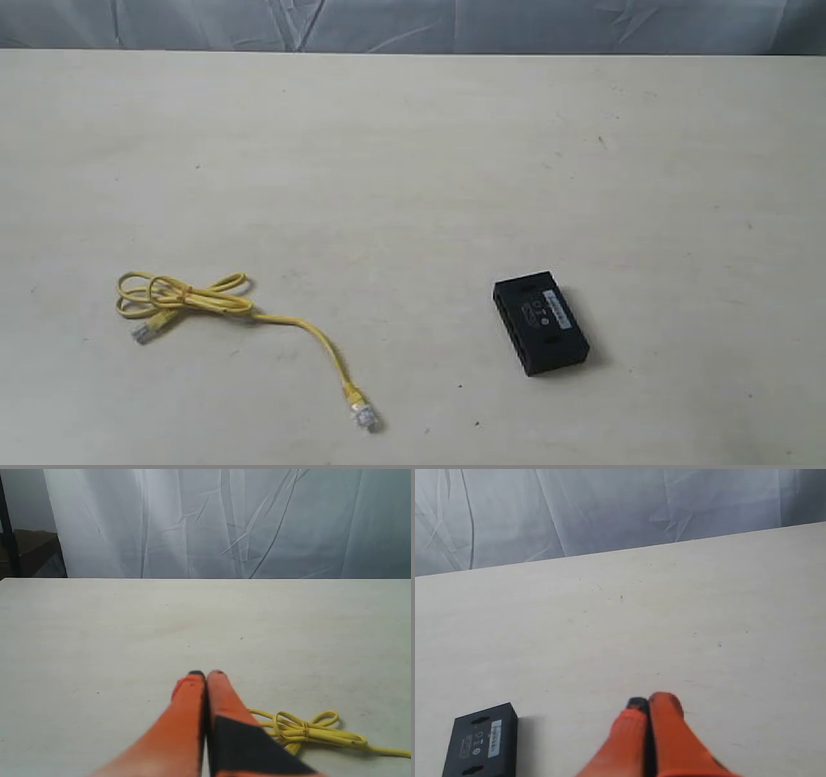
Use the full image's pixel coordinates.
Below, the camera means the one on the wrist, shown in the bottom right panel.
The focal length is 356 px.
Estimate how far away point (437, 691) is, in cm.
41.7
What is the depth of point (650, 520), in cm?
74.9
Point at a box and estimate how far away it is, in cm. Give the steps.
Position in the image: (479, 755)
Endpoints: (446, 755), (515, 758)
Size in the image = √((515 - 446)² + (758 - 755)²) = 69 px
Real size ≈ 5.8 cm
Depth = focal length · real size / size in the image = 356 · 5.8 / 69 = 29.9 cm
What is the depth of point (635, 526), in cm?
76.0
